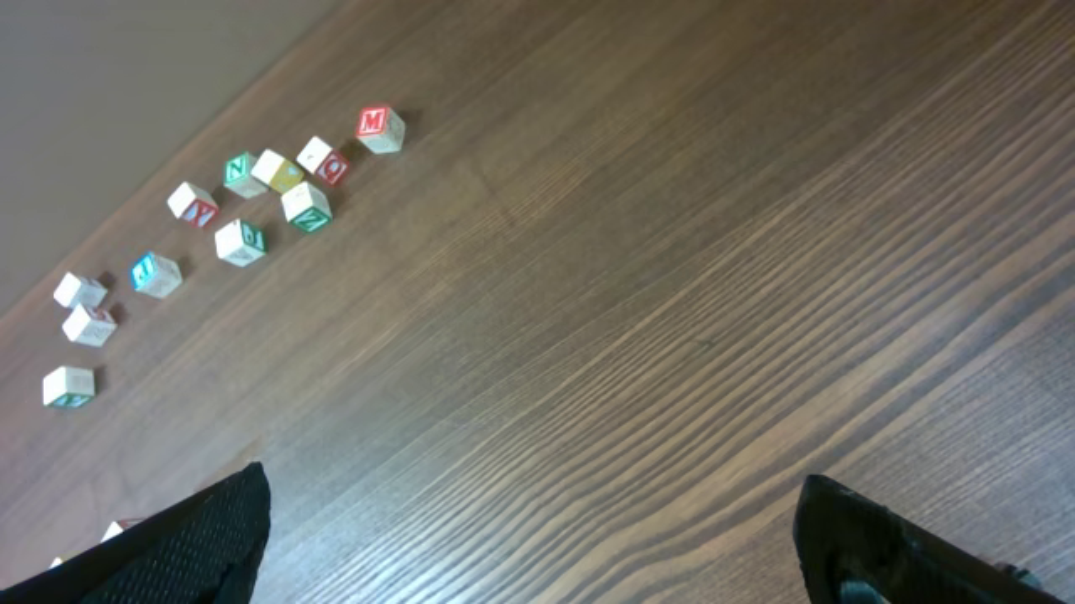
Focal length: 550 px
[request] Planning a pinch grasp on the green-lettered cube located at (308,212): how wide is it? Reply in plain English.
[reply] From the image, the width of the green-lettered cube located at (308,212) is estimated at 39 millimeters.
[request] Let's figure out how wide the numbered block located at (382,128) is. Reply in plain English.
[reply] The width of the numbered block located at (382,128) is 42 millimeters.
